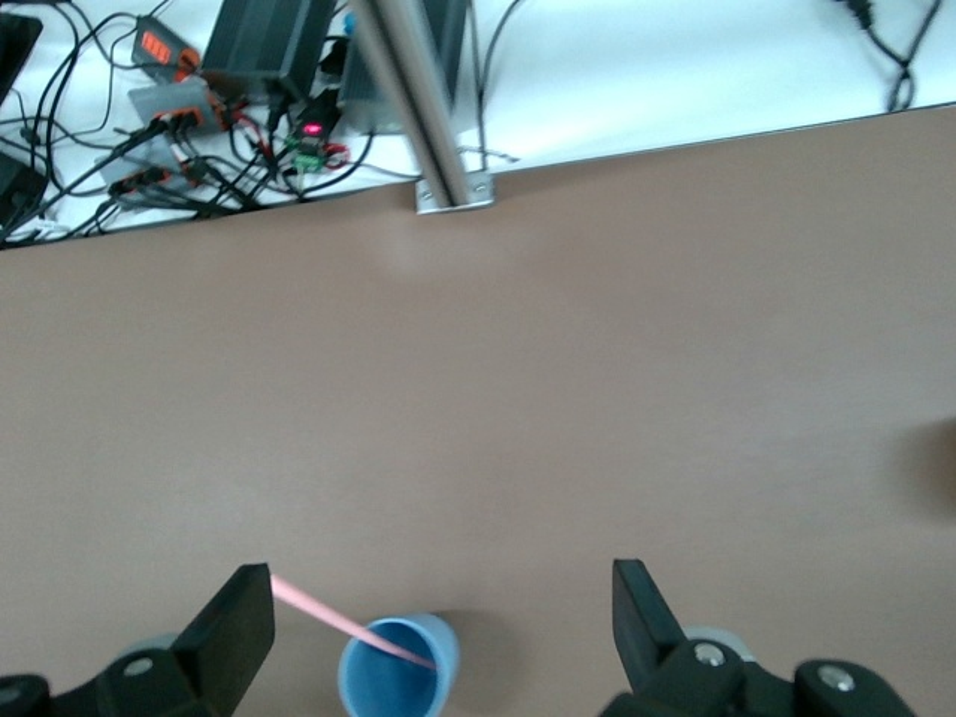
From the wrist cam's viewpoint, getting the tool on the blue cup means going down.
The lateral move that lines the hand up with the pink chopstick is 12.3 centimeters to the left.
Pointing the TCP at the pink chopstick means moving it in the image down.
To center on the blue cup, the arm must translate left.
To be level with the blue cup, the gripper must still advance 25.8 centimeters.
